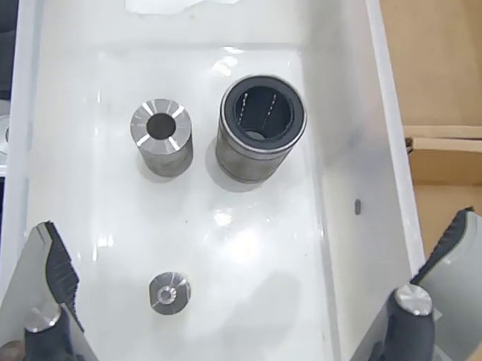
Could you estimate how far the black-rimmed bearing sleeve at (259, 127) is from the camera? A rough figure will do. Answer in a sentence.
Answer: Relative to the camera, the black-rimmed bearing sleeve at (259, 127) sits at a depth of 9in.
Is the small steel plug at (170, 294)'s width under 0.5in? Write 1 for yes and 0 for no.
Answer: 0
